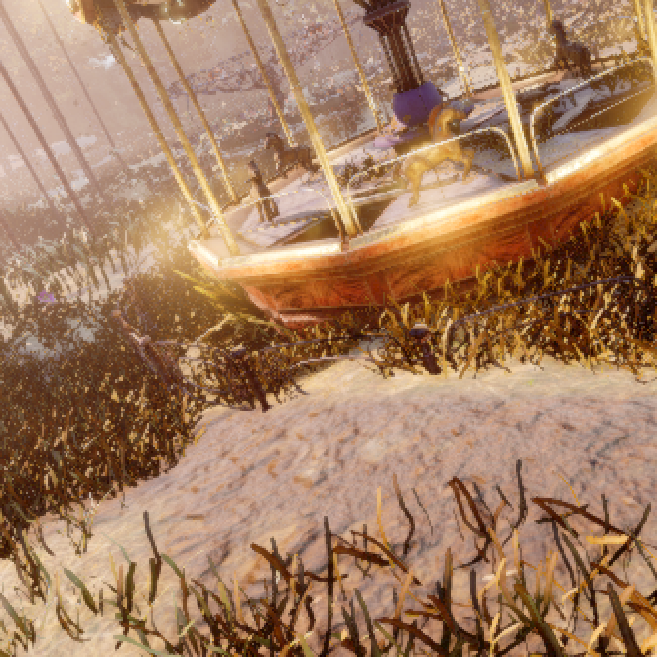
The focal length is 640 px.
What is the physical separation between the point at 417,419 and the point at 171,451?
2.71m

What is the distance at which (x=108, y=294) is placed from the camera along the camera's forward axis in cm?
1376

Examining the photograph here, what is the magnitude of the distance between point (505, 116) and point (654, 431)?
804 centimetres

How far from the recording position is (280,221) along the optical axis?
9.23 metres

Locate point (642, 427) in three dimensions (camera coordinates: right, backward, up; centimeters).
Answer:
(173, -343, -54)

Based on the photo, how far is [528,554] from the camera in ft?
9.41

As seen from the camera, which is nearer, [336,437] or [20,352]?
[336,437]

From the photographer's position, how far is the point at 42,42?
261ft

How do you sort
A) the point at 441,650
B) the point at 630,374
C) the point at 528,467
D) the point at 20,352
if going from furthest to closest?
1. the point at 20,352
2. the point at 630,374
3. the point at 528,467
4. the point at 441,650

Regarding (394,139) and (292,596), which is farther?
(394,139)

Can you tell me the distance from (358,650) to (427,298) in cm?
512

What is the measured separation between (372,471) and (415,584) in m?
1.09

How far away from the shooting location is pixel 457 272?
22.8ft

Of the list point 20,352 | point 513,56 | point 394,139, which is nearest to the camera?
point 394,139

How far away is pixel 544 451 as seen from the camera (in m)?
3.49

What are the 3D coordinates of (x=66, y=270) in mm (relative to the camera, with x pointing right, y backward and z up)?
(-6824, -17001, 1558)

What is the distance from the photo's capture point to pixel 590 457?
10.8 ft

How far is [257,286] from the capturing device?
860cm

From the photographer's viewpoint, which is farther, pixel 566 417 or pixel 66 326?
pixel 66 326

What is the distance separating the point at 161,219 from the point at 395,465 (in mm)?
20954

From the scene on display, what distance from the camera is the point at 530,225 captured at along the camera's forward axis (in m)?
6.64

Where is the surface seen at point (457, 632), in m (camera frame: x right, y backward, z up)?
(0.49, -2.38, -1.12)

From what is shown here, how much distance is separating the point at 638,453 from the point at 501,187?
3.92m
